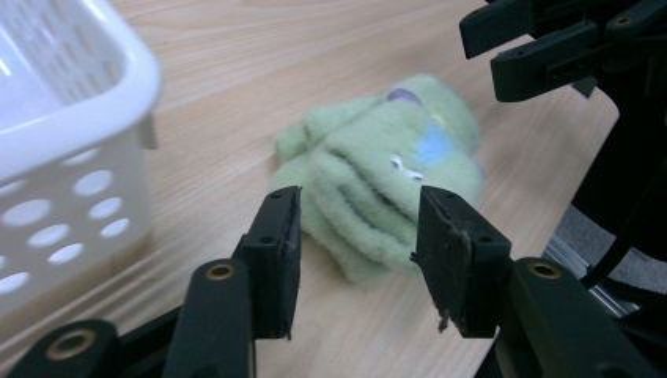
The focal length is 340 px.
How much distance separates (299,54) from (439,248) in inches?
7.22

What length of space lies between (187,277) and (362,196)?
76mm

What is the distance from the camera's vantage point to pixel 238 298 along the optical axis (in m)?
0.062

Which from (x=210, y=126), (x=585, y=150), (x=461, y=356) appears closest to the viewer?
(x=461, y=356)

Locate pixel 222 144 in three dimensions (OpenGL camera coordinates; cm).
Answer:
(-5.6, 2.3, -17.2)

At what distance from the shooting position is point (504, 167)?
23.4cm

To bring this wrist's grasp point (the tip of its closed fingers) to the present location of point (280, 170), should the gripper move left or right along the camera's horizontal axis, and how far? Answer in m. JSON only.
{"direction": "left", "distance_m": 0.035}

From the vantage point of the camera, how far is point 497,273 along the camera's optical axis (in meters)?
0.073

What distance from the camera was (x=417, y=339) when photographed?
0.494 ft

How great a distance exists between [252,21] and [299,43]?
3.5cm

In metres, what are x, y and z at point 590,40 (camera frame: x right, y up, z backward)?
(0.114, 0.066, -0.150)

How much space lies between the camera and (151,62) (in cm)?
7.7

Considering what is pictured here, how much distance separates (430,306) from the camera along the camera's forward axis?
161 mm

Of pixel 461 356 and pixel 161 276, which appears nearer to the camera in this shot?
pixel 161 276

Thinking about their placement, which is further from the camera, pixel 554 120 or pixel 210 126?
pixel 554 120

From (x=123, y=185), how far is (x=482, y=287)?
99 mm

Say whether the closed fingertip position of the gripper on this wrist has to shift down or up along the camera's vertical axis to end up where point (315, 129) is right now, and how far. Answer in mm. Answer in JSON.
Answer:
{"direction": "up", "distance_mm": 36}

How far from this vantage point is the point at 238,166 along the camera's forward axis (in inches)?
6.63

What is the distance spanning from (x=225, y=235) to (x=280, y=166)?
46mm

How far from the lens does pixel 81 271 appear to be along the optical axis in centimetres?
11.9

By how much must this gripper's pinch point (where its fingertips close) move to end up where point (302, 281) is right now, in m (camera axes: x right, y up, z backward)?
(-0.023, -0.032, -0.035)

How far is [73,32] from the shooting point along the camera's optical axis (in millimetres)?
95

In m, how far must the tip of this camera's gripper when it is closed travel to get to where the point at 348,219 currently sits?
0.027

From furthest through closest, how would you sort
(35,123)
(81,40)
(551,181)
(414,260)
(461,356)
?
(551,181) → (461,356) → (414,260) → (81,40) → (35,123)

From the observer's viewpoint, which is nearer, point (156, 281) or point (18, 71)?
point (156, 281)

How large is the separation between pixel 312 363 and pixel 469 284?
0.084 m

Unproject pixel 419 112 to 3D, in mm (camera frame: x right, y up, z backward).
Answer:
(39, 35, -155)
